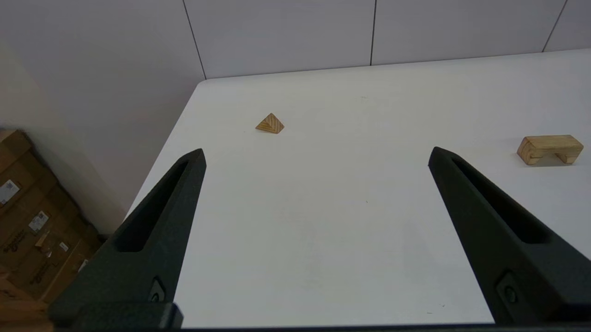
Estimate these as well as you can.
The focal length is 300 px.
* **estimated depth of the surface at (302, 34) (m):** 0.669
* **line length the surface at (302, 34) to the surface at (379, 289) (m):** 0.569
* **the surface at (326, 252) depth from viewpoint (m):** 0.335
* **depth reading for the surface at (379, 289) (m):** 0.299
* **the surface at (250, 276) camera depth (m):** 0.320
